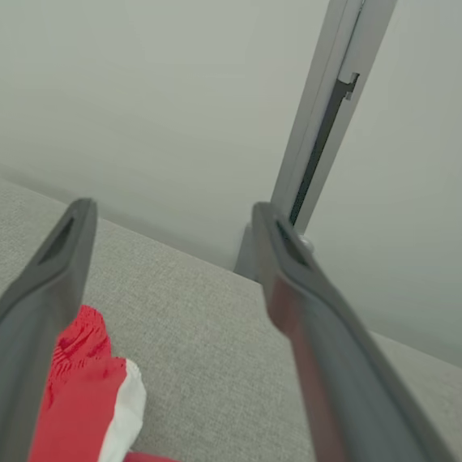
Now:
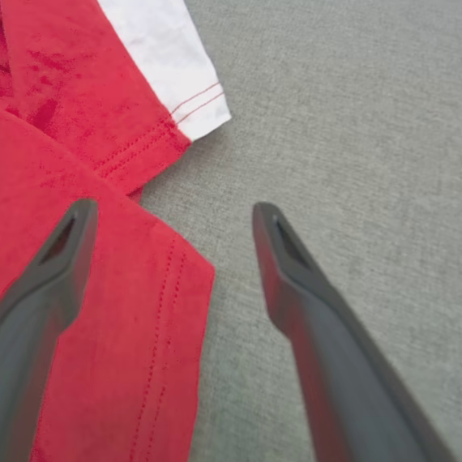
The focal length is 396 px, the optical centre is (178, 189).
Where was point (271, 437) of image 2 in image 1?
out of view
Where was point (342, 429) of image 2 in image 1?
on the gripper
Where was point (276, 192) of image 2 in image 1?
out of view
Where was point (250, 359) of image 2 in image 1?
out of view
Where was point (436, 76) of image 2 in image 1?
out of view
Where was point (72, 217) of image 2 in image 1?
on the gripper
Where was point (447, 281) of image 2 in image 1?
out of view
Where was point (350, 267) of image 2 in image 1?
out of view
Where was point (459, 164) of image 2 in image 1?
out of view
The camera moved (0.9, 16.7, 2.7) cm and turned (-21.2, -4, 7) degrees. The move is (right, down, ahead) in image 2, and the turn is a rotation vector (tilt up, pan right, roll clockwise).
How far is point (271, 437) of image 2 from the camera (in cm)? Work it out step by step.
In image 1: out of view, so can't triangulate
Depth by eye ≈ 13.2 cm
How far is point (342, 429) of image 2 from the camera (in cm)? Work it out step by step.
In image 1: it moves with the camera, so can't triangulate
Depth by eye ≈ 5.8 cm
